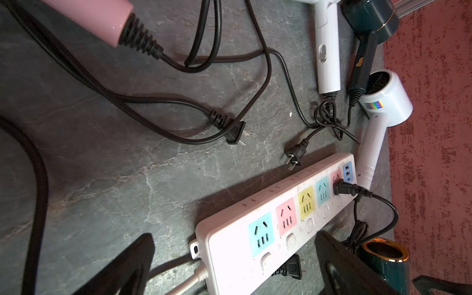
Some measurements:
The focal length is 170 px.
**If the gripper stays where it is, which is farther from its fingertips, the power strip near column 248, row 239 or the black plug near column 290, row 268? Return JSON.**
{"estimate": "black plug"}

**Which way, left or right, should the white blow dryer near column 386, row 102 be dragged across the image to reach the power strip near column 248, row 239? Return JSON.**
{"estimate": "left"}

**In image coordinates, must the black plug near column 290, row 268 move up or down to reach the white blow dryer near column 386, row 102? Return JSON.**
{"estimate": "up"}

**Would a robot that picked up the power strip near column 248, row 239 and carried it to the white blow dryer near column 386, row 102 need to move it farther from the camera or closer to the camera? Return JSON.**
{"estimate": "farther"}

